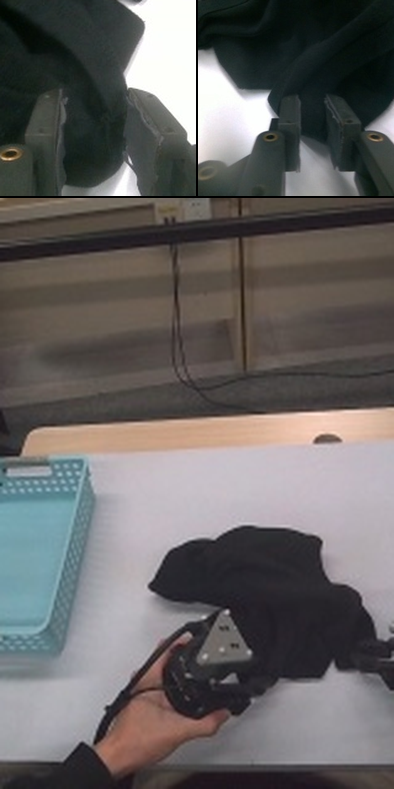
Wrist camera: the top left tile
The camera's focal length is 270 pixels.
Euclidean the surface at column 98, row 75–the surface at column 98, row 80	3 millimeters
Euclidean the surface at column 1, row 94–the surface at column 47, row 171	49 millimeters
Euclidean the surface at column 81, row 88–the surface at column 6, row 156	55 millimeters
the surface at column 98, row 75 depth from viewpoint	114 millimeters
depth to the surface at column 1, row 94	107 millimeters
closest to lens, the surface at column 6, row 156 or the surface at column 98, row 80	the surface at column 6, row 156
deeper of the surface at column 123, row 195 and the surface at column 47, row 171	the surface at column 123, row 195
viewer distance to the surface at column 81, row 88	116 millimeters
